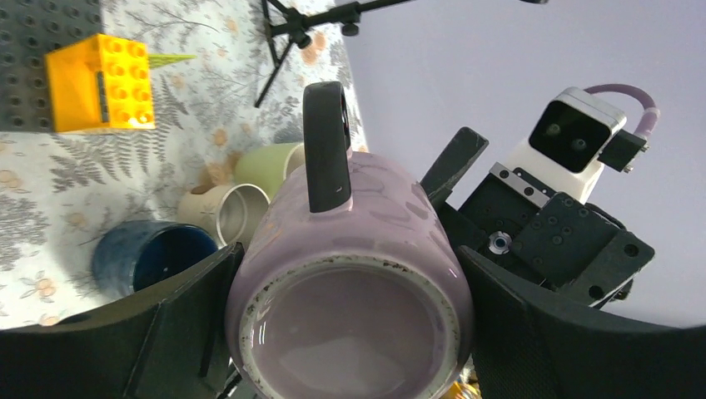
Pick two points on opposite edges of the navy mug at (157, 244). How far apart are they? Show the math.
Physical size ≈ 10.7 cm
Opposite edges: (93, 273), (198, 227)
Size in pixels = √((198 − 93)² + (273 − 227)²) = 115 px
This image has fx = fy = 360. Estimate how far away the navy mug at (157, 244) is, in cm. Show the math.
Depth = focal length × physical size ÷ size in pixels = 360 × 10.7 ÷ 115 = 33.5 cm
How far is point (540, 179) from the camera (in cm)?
25.0
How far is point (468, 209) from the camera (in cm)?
26.1
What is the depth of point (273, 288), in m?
0.101
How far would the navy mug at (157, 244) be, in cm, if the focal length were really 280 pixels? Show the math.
Depth = focal length × physical size ÷ size in pixels = 280 × 10.7 ÷ 115 = 26.1 cm
